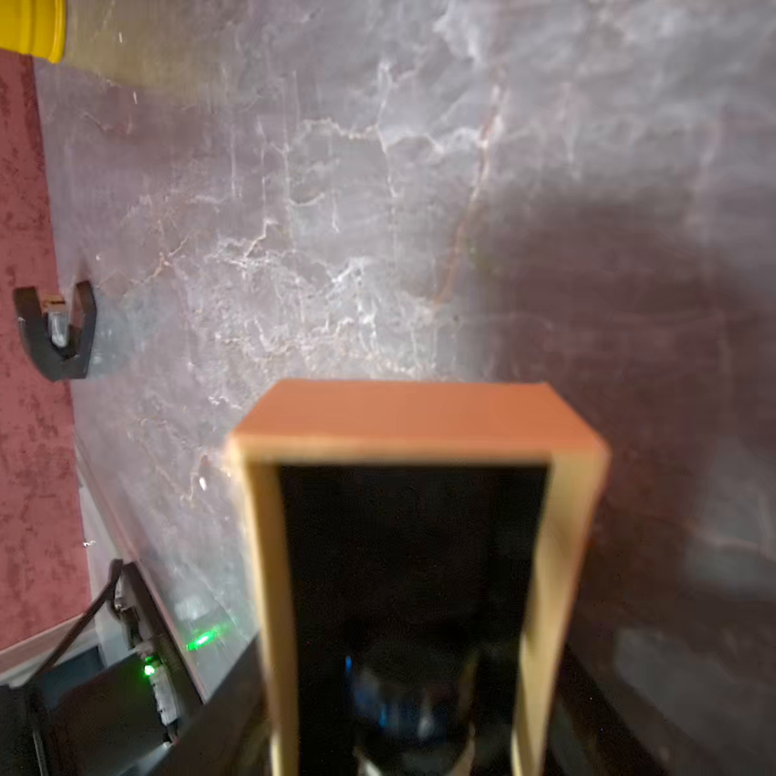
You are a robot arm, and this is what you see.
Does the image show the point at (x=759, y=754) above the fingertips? No.
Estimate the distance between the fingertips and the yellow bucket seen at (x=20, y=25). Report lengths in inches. Right now, the yellow bucket is 15.0 in from the gripper tips.
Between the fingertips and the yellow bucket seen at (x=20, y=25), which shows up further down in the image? The fingertips are further down in the image.
